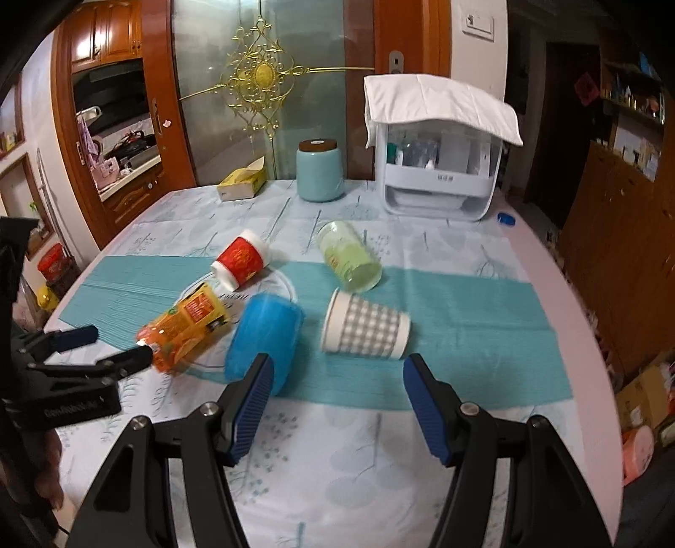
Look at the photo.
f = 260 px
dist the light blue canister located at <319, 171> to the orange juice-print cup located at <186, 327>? About 41.7 cm, straight-line.
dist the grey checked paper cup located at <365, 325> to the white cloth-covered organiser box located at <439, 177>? About 34.5 cm, straight-line.
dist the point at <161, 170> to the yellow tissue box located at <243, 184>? About 140.0 cm, straight-line.
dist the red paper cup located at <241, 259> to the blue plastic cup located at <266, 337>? About 15.1 cm, straight-line.
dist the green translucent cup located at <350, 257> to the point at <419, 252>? About 15.6 cm, straight-line.
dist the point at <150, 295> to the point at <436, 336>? About 46.4 cm, straight-line.
